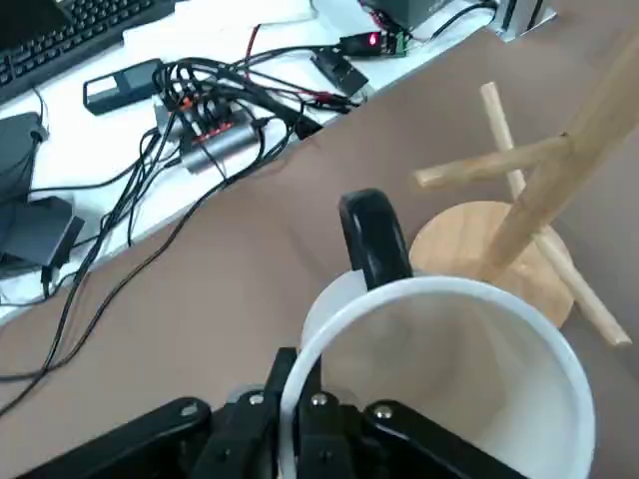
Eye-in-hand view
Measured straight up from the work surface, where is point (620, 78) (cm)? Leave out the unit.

26.0

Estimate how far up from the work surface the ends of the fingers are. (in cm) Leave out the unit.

22.3

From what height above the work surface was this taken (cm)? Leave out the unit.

38.3

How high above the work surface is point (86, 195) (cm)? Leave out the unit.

0.0

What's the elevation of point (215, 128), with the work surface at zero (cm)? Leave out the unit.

2.5

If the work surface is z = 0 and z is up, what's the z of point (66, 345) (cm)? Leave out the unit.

0.0

